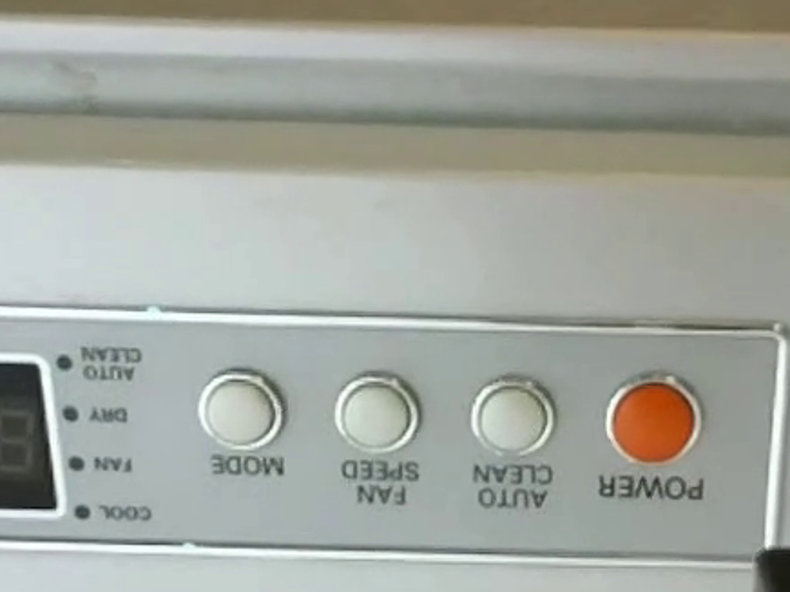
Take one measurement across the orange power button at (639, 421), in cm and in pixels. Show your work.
True size ≈ 1.7 cm
Edges: (607, 421), (698, 421)
Apparent size = 698 - 607 = 91 px
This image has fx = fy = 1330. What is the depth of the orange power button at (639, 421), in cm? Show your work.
Depth = focal length * true size / apparent size = 1330 * 1.7 / 91 = 24.8 cm
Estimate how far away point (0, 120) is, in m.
0.245
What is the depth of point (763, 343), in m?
0.248
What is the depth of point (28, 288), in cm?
24.4
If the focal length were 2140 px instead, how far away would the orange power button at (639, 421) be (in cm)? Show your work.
Depth = focal length * true size / apparent size = 2140 * 1.7 / 91 = 40.0 cm
